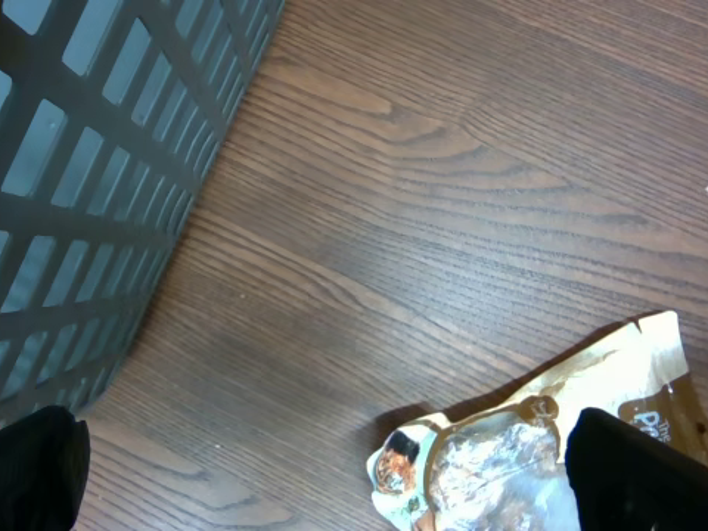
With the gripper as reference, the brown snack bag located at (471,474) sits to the right.
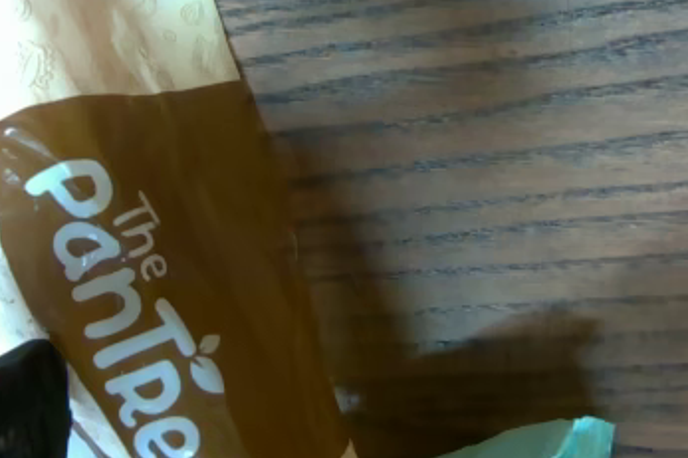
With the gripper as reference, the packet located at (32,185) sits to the left.
